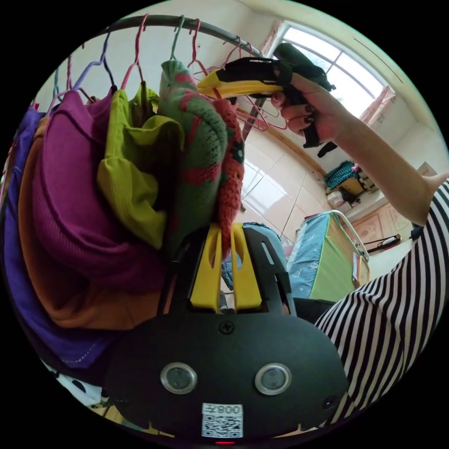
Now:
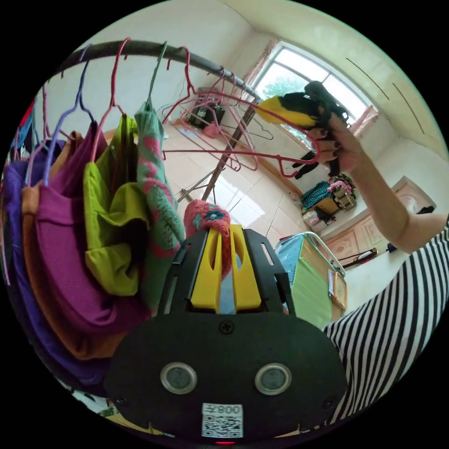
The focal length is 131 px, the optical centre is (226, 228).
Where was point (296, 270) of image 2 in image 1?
[323, 248]
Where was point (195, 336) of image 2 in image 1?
on the gripper
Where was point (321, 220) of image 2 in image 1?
[346, 202]
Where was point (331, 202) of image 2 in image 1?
[356, 183]
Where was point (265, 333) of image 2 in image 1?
on the gripper
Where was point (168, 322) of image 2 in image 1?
on the gripper
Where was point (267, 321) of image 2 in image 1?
on the gripper
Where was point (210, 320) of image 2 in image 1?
on the gripper
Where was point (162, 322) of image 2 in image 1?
on the gripper
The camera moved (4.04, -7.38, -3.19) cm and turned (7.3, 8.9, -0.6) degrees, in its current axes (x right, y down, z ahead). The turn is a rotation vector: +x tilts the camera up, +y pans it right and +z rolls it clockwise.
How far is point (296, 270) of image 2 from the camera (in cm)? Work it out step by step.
Same point in image 1: (323, 248)
Lens distortion: too large to triangulate
Depth ≈ 111.3 cm
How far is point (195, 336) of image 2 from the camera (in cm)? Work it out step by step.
Same point in image 1: it moves with the camera, so can't triangulate
Depth ≈ 4.2 cm
